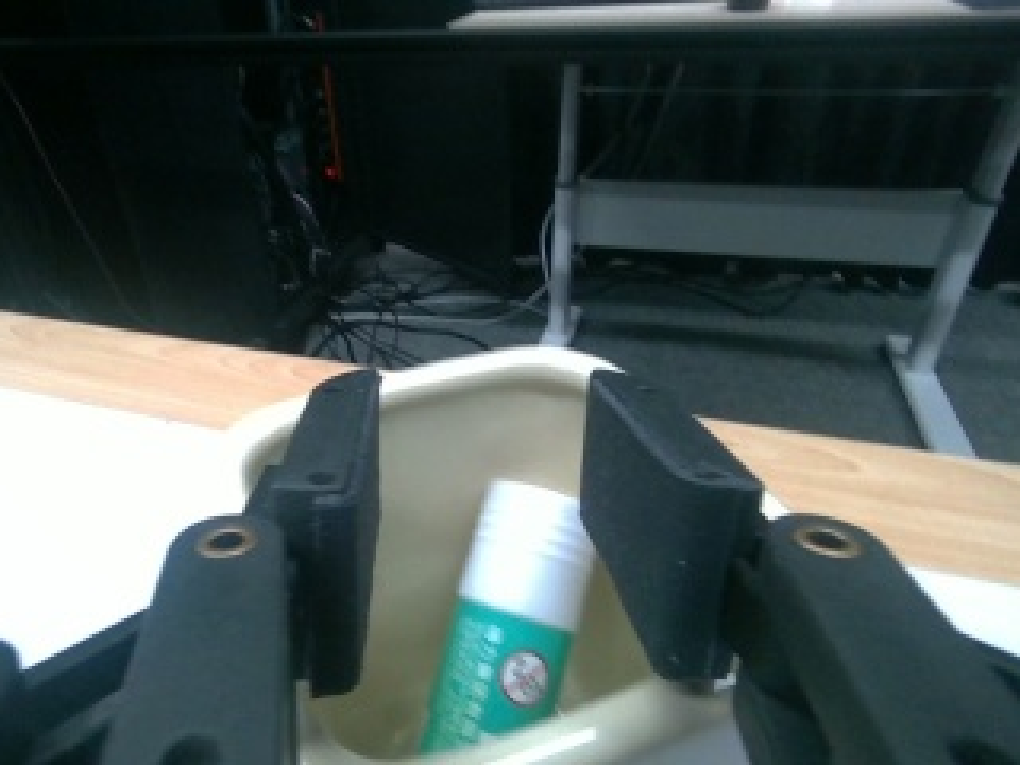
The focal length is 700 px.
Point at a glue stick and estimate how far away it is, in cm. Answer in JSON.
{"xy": [527, 568], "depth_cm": 11.4}
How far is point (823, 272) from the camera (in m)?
1.831
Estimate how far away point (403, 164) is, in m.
1.741
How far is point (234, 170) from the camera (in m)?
1.345
